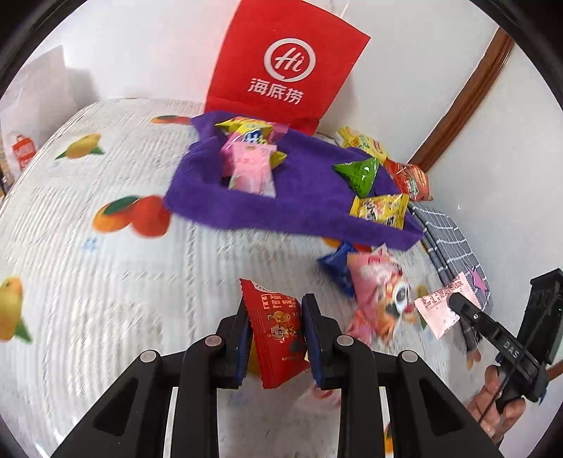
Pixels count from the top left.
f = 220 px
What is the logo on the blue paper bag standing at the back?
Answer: The bag at the back is red, not blue, and its logo is a white circle with a letter-like shape inside.
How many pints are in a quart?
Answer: Two pints
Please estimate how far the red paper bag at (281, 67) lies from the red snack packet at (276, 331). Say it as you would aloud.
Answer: Thirty-seven centimetres.
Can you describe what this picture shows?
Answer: A black gripper holds a red packet above a fruit-print tablecloth, with a purple tray, a red bag and other colourful packets nearby, while another gripper at the right holds a pale pink packet.
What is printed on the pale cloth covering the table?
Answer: Colourful fruit
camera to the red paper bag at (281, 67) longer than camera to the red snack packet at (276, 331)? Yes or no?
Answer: Yes.
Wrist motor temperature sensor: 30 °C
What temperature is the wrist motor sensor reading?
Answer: The wrist motor temperature sensor reads 30 °C.
